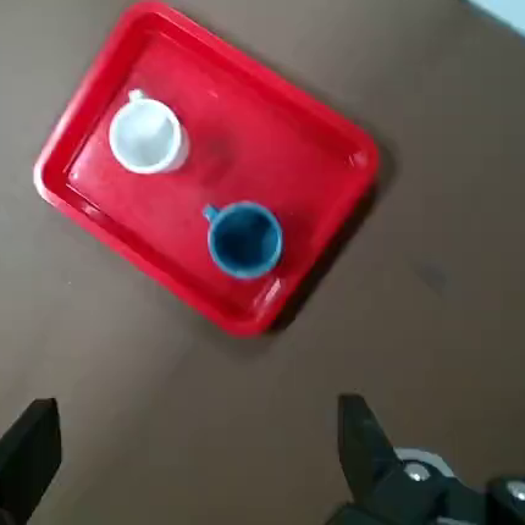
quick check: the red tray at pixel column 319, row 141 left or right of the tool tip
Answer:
right
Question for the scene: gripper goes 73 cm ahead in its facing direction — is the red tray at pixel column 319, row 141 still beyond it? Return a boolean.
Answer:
false
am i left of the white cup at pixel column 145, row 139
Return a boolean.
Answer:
false
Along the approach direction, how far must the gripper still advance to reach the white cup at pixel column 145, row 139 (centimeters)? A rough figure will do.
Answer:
approx. 37 cm
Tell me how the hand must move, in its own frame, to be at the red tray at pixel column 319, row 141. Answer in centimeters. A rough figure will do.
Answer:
11 cm right; 11 cm up; 39 cm forward
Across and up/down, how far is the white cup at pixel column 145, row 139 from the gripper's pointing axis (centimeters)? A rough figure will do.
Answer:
8 cm left; 11 cm up
